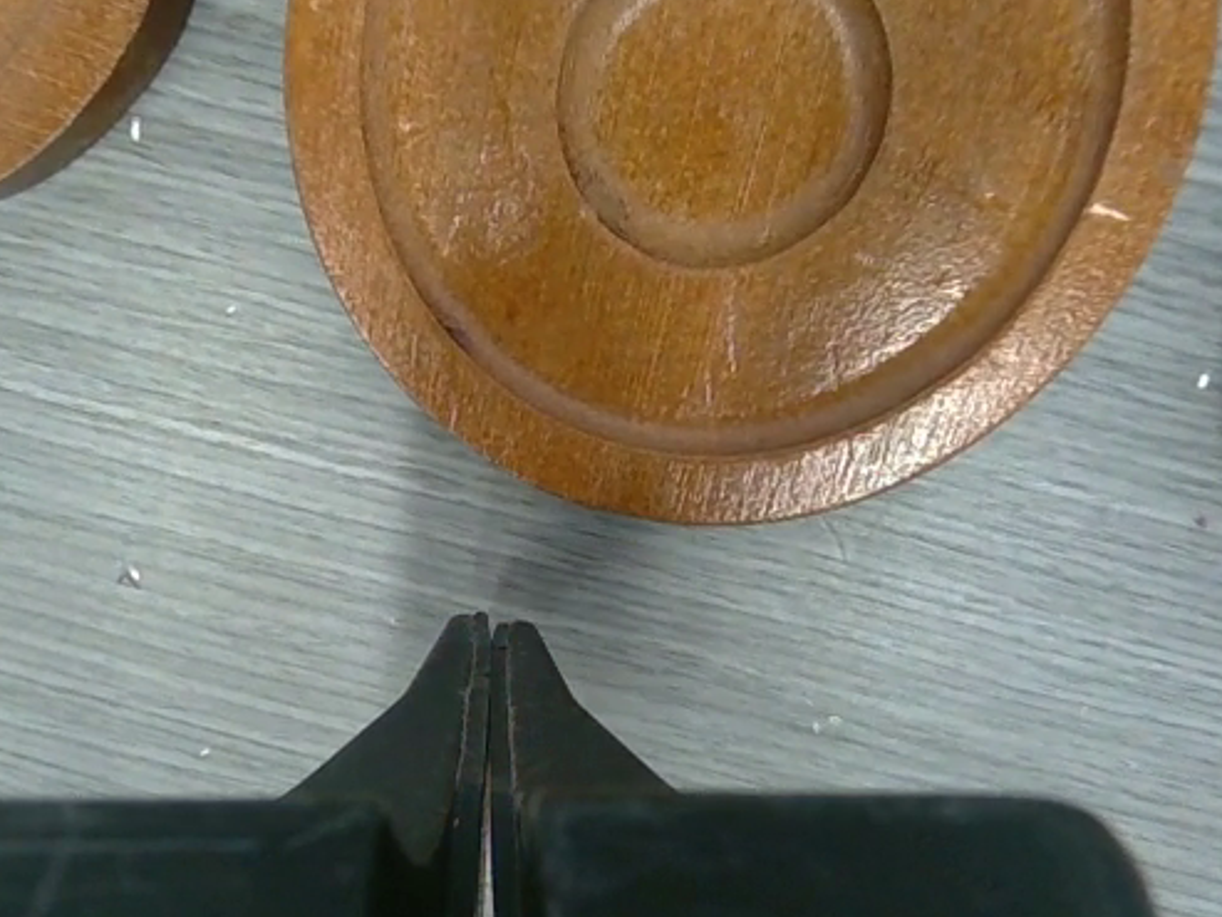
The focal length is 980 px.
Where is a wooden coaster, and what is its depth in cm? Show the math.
Location: (720, 214)
Edge pixels: (311, 219), (1163, 219)
Size in pixels = 1163 - 311 = 852 px
True size ≈ 10.6 cm
Distance = focal length · true size / size in pixels = 980 · 10.6 / 852 = 12.2 cm
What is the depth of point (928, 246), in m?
0.12
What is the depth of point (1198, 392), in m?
0.13
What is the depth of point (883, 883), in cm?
3.2
